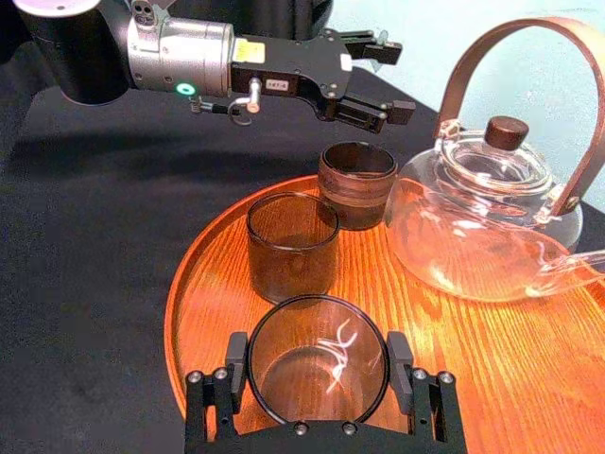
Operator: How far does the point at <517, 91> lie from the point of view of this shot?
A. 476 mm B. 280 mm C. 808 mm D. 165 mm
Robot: A
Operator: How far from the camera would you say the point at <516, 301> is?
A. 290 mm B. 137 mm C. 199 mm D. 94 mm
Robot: A
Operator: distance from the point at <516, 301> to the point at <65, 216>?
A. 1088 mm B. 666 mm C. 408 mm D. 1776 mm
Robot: C
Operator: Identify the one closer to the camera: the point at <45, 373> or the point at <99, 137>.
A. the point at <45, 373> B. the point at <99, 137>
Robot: A
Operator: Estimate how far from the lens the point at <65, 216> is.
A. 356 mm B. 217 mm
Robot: A
